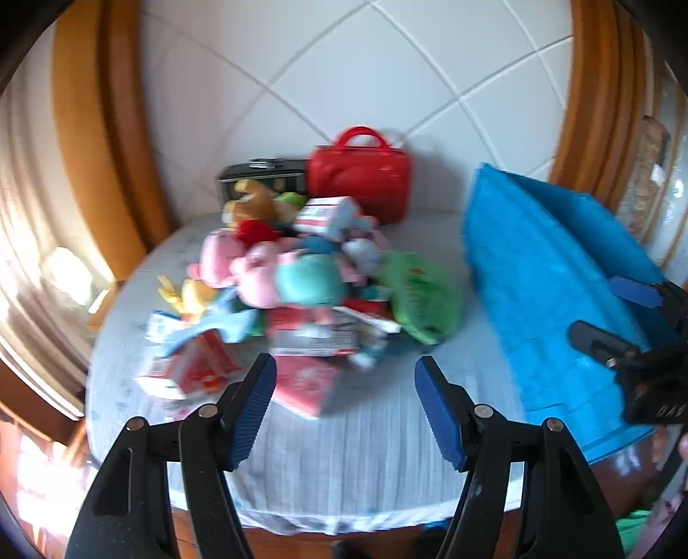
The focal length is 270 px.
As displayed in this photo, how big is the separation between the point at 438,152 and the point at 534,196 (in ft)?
1.252

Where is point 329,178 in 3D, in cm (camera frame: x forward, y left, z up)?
(67.8, 3.7, 30.5)

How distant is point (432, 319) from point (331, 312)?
8.38 inches

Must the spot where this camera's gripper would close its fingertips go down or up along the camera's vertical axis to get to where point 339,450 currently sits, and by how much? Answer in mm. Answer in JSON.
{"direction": "down", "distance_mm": 221}

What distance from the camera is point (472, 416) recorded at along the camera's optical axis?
7.3 cm

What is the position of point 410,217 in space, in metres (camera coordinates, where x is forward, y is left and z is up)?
(0.857, -0.231, 0.247)

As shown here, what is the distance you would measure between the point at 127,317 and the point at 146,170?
502 mm

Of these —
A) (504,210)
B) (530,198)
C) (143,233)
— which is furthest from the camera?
(143,233)

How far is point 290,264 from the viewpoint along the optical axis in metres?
0.407

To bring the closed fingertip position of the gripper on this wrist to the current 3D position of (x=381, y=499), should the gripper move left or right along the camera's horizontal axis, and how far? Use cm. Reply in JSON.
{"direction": "right", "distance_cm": 5.9}

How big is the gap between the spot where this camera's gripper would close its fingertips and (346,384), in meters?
0.348

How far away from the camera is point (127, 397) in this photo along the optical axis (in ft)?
1.270

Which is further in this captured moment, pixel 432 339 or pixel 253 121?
pixel 253 121

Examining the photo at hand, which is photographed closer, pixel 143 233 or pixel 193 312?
pixel 193 312

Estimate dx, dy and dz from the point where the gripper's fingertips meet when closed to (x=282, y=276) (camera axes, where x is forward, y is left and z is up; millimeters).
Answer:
(275, 94, 56)

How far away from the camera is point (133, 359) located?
1.488ft

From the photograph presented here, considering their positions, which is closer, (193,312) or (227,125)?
(193,312)

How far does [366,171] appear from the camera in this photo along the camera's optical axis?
66.5cm

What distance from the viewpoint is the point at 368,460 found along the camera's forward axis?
1.165 feet

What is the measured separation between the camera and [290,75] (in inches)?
22.82

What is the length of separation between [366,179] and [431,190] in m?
0.323

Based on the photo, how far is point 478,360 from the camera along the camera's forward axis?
0.479m

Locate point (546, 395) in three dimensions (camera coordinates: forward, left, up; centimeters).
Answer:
(28.4, -30.4, -15.7)

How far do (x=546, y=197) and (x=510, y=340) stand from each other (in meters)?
0.408

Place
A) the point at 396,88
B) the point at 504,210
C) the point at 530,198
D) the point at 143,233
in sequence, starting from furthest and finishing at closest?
the point at 143,233, the point at 396,88, the point at 504,210, the point at 530,198

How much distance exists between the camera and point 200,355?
452 millimetres

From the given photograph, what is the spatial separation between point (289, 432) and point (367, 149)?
70.9 centimetres
